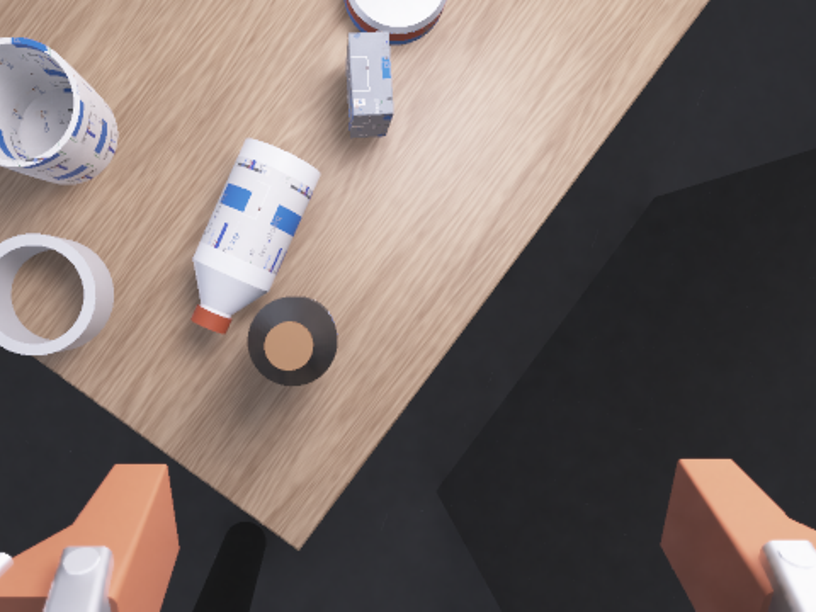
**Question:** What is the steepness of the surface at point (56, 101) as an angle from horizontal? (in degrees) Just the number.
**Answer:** 0

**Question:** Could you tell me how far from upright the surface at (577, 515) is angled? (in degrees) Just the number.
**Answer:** 0

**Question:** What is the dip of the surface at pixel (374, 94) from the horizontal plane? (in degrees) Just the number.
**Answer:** 0

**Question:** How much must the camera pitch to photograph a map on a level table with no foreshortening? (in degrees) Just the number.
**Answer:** 6

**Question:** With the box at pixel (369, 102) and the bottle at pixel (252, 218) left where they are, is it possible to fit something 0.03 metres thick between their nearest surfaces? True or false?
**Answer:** True

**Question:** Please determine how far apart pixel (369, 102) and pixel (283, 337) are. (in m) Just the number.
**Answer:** 0.20

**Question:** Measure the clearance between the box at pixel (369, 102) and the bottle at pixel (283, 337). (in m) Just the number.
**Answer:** 0.14

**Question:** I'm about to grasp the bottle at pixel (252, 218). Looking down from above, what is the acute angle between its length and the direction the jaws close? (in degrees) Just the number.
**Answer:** 65

